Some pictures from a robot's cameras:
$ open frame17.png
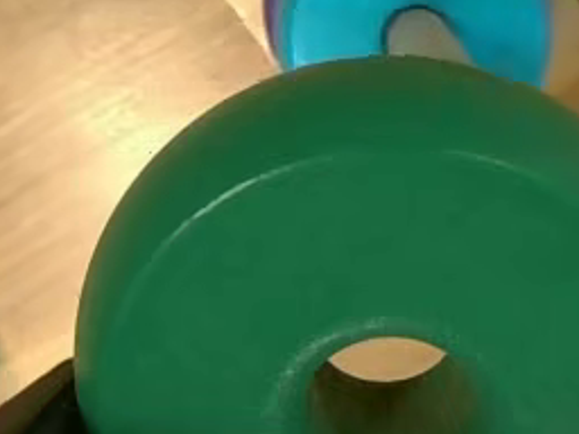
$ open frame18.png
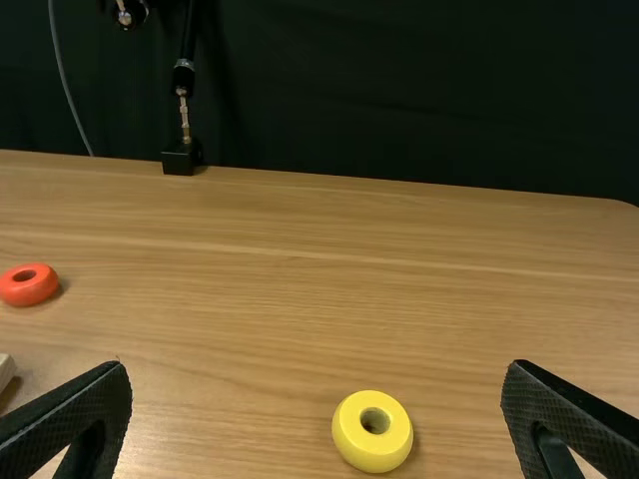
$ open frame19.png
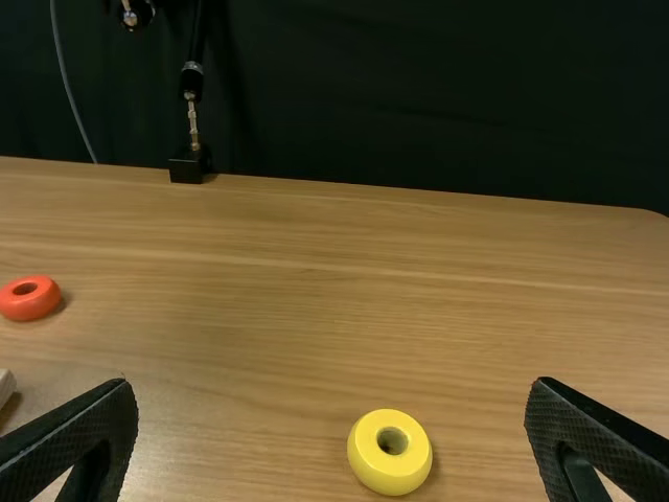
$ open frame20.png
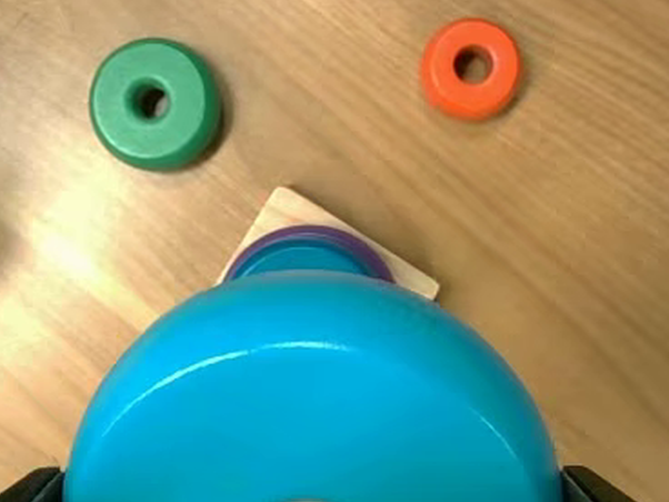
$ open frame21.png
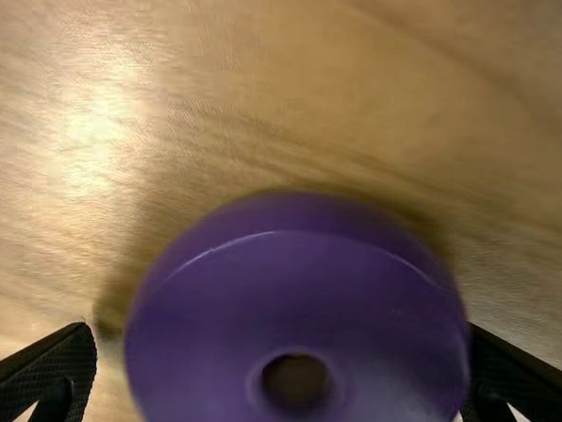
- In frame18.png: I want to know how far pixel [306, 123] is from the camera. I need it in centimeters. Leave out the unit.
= 68
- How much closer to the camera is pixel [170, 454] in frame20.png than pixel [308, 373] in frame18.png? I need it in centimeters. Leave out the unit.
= 20
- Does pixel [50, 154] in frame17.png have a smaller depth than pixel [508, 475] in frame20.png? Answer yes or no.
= no
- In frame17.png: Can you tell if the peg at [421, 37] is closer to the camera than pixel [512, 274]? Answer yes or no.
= no
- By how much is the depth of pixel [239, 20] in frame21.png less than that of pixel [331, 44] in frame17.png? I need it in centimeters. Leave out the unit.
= 12
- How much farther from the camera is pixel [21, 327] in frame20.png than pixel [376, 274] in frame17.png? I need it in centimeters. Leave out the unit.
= 25
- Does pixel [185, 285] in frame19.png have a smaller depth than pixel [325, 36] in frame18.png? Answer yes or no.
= yes
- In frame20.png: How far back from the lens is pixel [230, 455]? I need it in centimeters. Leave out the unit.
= 8
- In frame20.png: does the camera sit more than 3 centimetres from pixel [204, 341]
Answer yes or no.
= yes
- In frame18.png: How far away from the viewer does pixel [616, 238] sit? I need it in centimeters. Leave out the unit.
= 50
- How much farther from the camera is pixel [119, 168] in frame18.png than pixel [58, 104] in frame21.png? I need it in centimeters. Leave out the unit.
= 51
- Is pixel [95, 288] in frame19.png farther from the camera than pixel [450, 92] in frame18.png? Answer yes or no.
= no
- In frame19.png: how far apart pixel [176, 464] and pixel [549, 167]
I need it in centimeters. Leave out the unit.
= 68
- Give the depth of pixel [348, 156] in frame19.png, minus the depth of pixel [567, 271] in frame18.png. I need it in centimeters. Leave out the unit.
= 27
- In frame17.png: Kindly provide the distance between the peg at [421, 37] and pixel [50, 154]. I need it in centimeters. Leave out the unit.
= 16
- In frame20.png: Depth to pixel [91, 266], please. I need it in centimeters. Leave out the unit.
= 33
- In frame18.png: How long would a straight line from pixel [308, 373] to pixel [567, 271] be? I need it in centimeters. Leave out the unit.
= 32
